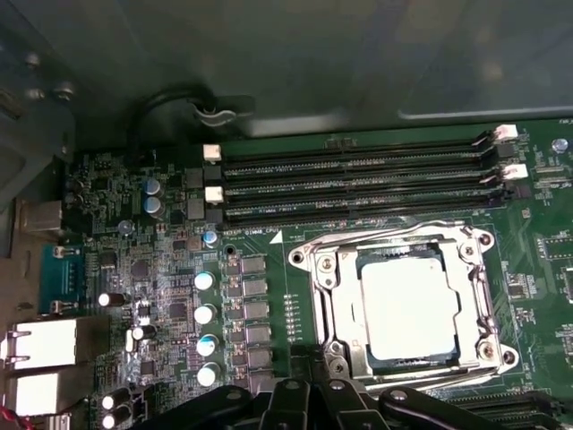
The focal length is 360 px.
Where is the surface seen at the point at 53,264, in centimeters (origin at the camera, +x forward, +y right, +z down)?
(16.0, -10.6, 2.0)

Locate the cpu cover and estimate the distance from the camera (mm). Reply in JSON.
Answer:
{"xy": [475, 295], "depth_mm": 165}

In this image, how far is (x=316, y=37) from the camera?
0.399ft

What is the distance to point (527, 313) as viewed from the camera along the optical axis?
169mm

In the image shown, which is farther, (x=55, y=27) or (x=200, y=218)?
(x=200, y=218)

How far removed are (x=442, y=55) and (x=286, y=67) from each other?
0.196 feet

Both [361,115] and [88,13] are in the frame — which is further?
[361,115]

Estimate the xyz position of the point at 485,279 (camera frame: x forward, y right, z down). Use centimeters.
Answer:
(16.6, 9.5, 2.8)

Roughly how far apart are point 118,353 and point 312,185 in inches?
4.69

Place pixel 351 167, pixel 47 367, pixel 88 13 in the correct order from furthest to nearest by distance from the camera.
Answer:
pixel 351 167
pixel 47 367
pixel 88 13

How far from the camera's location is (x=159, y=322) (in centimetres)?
16.3

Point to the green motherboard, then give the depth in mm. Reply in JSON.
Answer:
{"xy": [170, 295], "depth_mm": 166}

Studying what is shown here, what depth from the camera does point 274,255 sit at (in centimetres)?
17.1

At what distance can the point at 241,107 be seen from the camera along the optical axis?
0.162 m

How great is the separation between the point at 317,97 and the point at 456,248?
96mm

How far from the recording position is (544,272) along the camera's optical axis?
0.570 feet

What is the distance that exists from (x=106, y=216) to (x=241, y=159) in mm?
72

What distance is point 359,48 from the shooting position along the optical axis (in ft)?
0.422

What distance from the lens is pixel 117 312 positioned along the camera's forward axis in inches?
6.43
